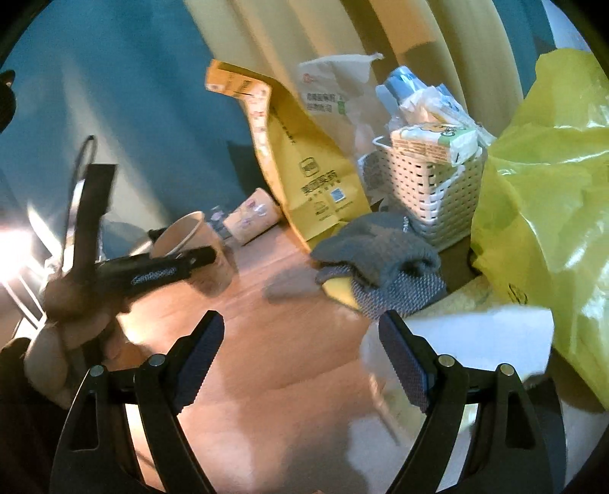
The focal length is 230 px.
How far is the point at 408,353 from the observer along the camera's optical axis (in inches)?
3.06

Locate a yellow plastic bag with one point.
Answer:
(552,190)

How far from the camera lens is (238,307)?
0.934 feet

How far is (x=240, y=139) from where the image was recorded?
0.403 m

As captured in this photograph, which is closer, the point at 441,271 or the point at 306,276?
the point at 441,271

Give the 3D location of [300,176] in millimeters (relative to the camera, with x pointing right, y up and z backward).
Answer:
(-2, 78, -241)

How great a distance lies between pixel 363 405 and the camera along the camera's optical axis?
15.1 cm

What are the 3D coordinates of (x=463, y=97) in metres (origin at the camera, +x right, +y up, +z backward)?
(0.261, 0.247, -0.252)

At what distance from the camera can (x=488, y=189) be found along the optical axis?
0.401 ft

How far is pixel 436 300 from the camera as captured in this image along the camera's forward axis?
0.169m

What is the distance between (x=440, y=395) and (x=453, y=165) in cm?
15.1

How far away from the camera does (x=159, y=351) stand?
0.854 feet

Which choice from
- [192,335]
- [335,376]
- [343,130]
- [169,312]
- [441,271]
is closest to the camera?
[192,335]

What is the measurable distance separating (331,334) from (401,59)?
1.514ft

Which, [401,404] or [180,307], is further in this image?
[180,307]

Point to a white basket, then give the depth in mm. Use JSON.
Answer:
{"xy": [434, 190], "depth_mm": 187}

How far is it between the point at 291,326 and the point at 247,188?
12.08 inches

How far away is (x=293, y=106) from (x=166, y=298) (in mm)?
355

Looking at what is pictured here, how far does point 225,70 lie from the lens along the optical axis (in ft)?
0.498
